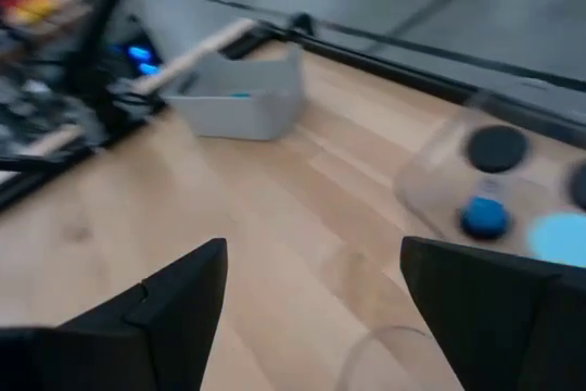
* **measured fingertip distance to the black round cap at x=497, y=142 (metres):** 0.225
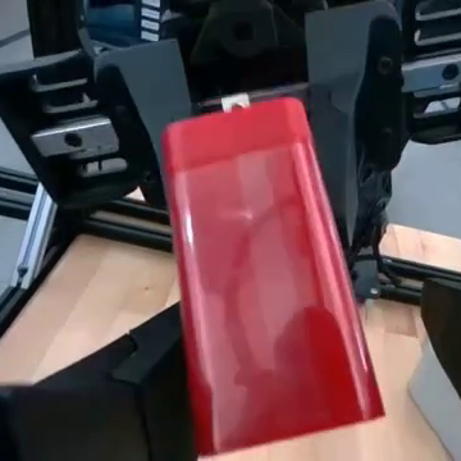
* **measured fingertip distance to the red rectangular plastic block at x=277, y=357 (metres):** 0.042
